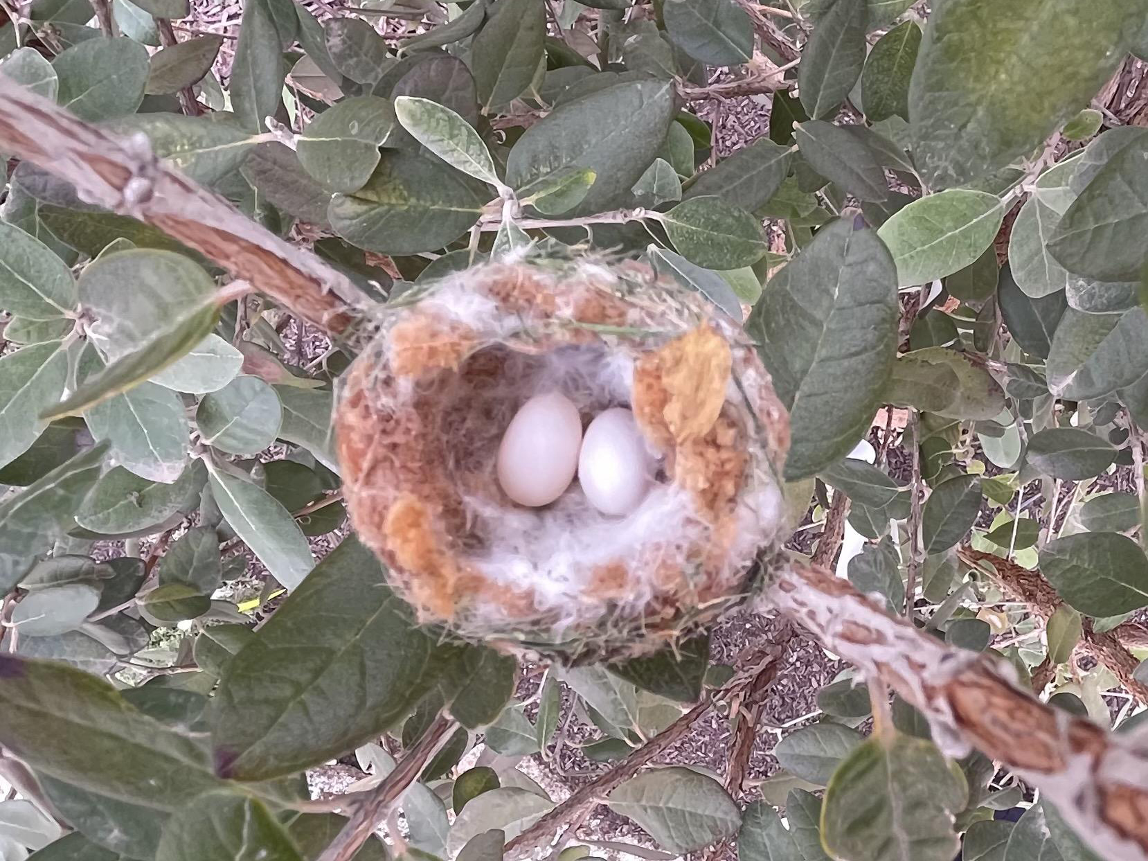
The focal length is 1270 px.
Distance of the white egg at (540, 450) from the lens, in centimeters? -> 16 cm
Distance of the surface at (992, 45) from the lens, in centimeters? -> 11 cm
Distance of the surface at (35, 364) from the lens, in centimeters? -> 15 cm
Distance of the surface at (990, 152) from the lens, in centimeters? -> 11 cm
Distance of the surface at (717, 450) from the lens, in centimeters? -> 13 cm
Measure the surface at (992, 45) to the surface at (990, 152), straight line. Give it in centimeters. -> 1 cm
